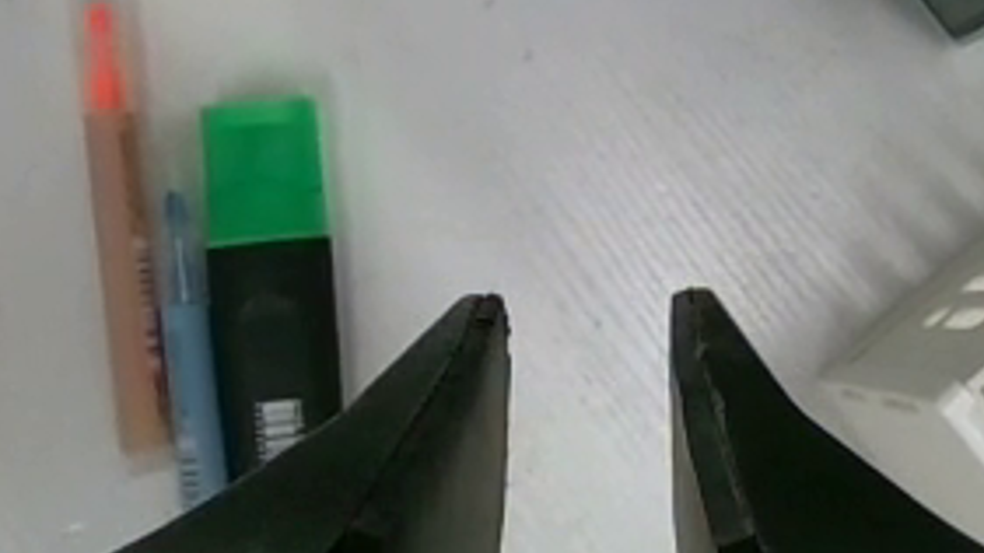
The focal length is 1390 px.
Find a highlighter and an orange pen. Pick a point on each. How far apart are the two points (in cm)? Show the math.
Highlighter: pixel (274, 344), depth ≈ 30.1 cm
Orange pen: pixel (113, 134), depth ≈ 31.0 cm
Offset in the image plane ≈ 6.0 cm
Depth offset = 31.0 - 30.1 = 0.9 cm
Straight-line distance = √(offset in the image plane² + depth offset²) = √(6.0² + 0.9²) = 6.1 cm
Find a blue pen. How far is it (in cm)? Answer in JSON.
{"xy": [197, 442], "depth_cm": 30.1}
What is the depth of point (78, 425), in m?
0.308
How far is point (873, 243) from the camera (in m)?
0.331
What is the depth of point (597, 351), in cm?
32.1
